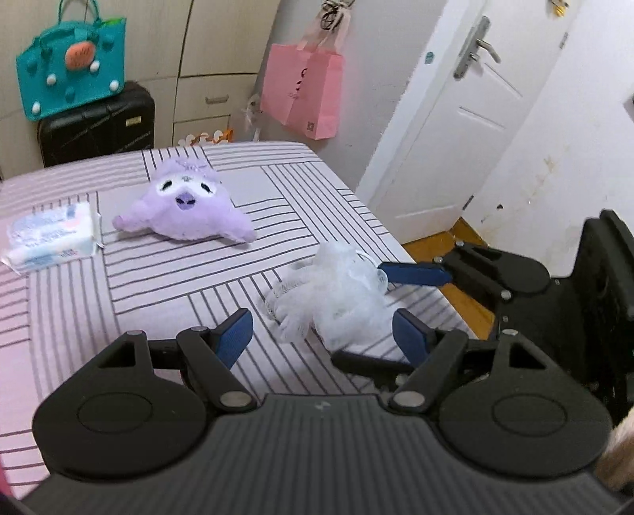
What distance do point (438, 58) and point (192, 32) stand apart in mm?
744

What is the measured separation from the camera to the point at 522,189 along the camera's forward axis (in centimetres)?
122.8

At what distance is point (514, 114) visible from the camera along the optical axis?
1.006m

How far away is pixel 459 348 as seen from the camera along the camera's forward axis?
0.276ft

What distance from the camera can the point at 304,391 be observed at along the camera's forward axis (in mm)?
167

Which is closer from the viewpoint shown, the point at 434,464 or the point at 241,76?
the point at 434,464

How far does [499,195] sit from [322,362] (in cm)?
152.8

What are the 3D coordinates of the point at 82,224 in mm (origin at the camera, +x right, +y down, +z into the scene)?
(-171, -15, 163)

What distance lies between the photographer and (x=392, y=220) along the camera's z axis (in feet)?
3.623

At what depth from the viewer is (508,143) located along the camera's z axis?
1191 millimetres

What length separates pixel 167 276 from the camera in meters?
0.188

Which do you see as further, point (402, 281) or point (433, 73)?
point (433, 73)

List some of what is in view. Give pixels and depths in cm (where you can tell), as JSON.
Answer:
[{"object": "pink paper bag", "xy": [304, 94], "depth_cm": 77.5}, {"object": "striped bed", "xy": [167, 285], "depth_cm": 18.3}, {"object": "white door", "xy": [468, 131], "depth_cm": 91.3}, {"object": "wipes pack", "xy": [51, 233]}, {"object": "white mesh bath pouf", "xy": [329, 293]}, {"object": "purple plush", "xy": [186, 214], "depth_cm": 19.4}]

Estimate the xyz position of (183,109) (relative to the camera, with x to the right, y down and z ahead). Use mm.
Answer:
(-493, -493, 913)

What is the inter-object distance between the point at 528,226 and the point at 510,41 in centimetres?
95.0

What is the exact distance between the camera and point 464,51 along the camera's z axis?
23.51 inches

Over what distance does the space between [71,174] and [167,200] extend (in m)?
0.146

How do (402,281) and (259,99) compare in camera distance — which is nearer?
(402,281)
